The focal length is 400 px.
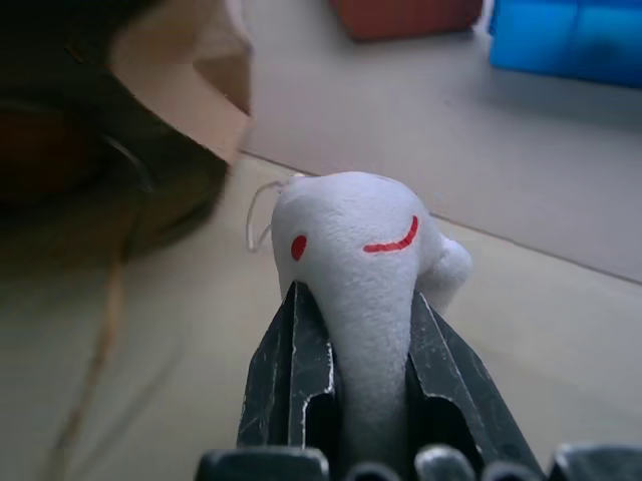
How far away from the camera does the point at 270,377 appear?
0.203 feet

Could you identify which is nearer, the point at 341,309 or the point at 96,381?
the point at 341,309

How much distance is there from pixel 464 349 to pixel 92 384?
5.27 inches

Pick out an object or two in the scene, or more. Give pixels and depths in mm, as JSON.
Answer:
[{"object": "white toy", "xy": [351, 261], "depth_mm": 72}]

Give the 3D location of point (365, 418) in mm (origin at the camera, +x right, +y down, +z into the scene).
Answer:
(7, 28, 63)

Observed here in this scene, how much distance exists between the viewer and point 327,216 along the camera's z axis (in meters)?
0.08

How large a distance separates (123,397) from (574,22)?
0.31 meters

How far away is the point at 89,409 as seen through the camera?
0.443 feet

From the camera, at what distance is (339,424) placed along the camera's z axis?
0.204 ft

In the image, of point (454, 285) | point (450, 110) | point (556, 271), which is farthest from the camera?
point (450, 110)

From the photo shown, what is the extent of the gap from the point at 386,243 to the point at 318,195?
19 millimetres

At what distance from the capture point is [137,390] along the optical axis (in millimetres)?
138

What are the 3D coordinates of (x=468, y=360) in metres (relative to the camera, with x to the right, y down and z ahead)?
(0.025, 0.020, 0.065)

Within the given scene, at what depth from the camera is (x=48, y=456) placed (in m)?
0.13

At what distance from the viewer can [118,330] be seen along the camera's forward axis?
0.15m

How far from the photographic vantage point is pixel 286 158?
0.720 ft

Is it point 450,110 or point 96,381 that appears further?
point 450,110
